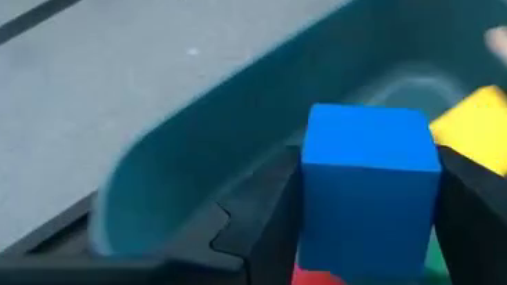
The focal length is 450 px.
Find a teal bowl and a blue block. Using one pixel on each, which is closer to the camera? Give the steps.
Teal bowl: pixel (209, 141), depth ≈ 15.8 cm
Blue block: pixel (368, 181), depth ≈ 9.3 cm
Compare the depths: 9.3 < 15.8
Closer: blue block
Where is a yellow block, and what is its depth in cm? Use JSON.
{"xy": [488, 130], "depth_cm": 15.9}
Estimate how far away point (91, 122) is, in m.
1.122
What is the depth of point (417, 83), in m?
0.201
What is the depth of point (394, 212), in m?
0.096
